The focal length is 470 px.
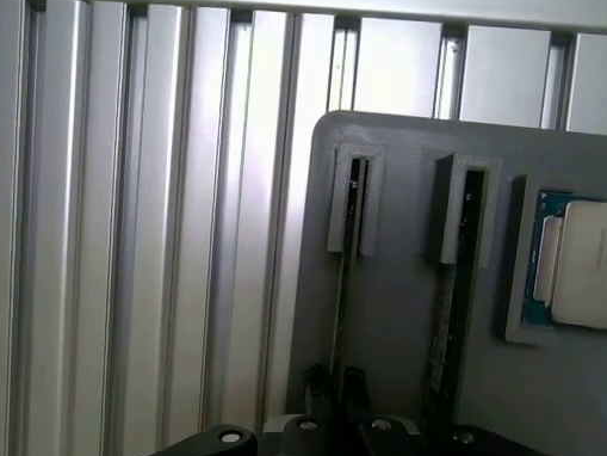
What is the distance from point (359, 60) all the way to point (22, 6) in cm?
13.2

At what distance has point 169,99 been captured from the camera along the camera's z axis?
7.16 inches

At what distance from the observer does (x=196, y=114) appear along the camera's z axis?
0.598ft

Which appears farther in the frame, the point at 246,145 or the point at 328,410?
the point at 246,145

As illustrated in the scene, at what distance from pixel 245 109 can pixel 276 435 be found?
0.397 ft

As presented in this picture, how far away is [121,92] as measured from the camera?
7.20 inches

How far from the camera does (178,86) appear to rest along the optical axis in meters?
0.18

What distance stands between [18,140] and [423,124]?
0.514ft

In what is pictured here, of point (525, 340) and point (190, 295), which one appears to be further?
point (190, 295)

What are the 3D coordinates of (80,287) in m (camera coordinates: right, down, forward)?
(-0.089, 0.024, 0.185)

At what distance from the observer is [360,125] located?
0.560 ft

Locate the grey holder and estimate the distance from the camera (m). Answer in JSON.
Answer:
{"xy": [391, 314], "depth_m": 0.170}

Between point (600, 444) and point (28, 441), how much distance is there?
22.5 cm

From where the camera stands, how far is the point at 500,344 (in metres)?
0.17

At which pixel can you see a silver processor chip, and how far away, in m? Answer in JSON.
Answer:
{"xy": [606, 265], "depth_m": 0.155}

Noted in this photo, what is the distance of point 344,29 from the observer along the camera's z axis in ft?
0.59

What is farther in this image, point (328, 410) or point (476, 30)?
point (476, 30)

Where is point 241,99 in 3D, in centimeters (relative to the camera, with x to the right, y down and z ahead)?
(-2.4, -4.9, 18.3)

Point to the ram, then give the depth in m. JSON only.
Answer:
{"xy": [342, 295], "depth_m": 0.166}

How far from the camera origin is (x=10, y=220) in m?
0.18
